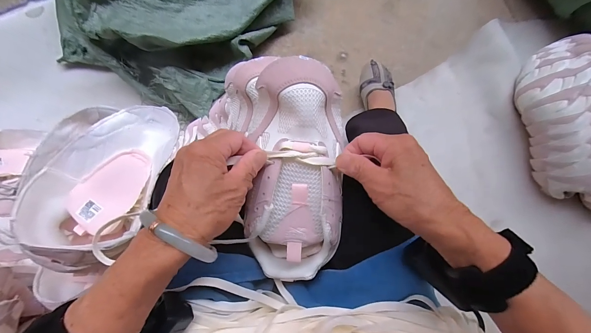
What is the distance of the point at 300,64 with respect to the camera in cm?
26.2

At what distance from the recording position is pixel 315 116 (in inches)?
10.36

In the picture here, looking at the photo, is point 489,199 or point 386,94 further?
point 489,199

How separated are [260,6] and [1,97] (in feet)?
2.508

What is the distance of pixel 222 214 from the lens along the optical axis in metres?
0.203

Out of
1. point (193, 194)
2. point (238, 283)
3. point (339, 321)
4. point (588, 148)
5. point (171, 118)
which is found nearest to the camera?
point (193, 194)

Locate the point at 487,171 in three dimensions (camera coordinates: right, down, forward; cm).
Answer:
(53.0, 1.3, 73.1)

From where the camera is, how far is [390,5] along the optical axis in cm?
83.0

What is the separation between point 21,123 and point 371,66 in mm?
957

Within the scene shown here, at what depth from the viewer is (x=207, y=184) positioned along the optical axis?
7.89 inches

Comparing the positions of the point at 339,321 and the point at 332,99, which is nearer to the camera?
the point at 339,321

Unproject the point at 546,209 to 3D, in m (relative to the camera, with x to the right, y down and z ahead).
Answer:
(0.671, 0.114, 0.708)

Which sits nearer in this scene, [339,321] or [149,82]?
[339,321]

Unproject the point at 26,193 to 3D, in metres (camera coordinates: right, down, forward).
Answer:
(-0.344, 0.035, 0.339)

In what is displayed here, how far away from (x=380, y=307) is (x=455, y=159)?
0.620 meters

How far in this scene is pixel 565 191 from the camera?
643 mm

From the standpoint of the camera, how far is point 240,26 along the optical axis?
2.248 feet

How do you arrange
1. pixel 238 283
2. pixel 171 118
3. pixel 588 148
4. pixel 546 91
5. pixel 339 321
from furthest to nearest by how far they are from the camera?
pixel 546 91
pixel 588 148
pixel 171 118
pixel 238 283
pixel 339 321

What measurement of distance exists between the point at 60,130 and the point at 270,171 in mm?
327

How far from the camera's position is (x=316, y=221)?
0.277 meters

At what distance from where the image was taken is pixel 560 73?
640 millimetres

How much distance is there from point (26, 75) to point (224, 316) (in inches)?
37.19

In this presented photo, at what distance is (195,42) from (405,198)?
0.647 metres
